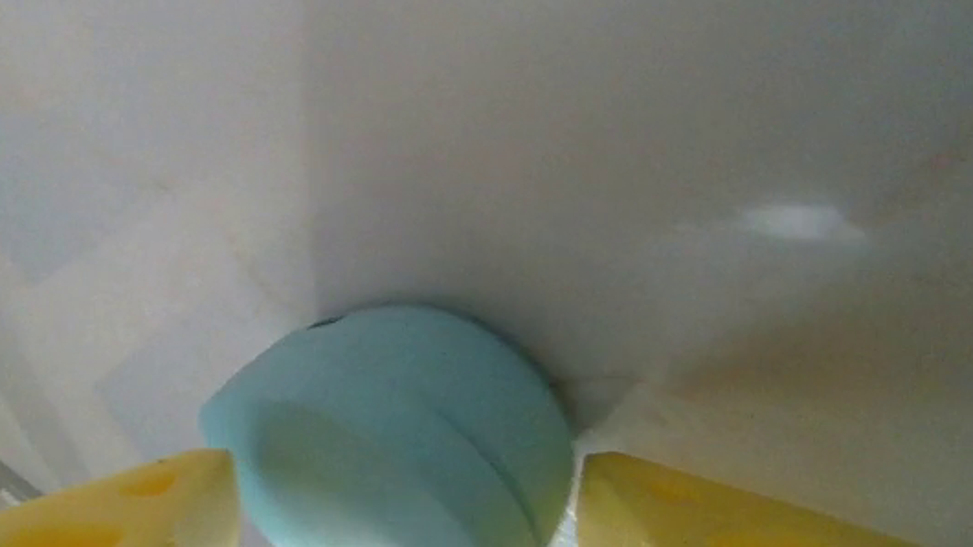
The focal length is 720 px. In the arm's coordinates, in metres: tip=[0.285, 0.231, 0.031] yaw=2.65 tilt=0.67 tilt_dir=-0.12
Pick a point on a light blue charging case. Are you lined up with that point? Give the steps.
Light blue charging case: at (395, 457)
Where the gripper would land if it went straight down: (408, 486)
Gap right in the image ≈ 0.003 m
Gap up in the image ≈ 0.018 m
Image right, in the arm's axes = (cos(yaw), sin(yaw)) = (cos(2.65), sin(2.65)) = (-0.882, 0.472)
Image up, in the arm's axes = (-sin(yaw), cos(yaw)) = (-0.472, -0.882)
Move = gap right · image right + gap up · image up = 0.003 · (-0.882, 0.472) + 0.018 · (-0.472, -0.882) = (-0.011, -0.014) m
Target = tip + move = (0.285, 0.231) + (-0.011, -0.014) = (0.274, 0.217) m
Distance to move = √((-0.011)² + (-0.014)²) = 0.018 m
Lined up (within 0.02 m)? 0.018 < 0.02, so yes
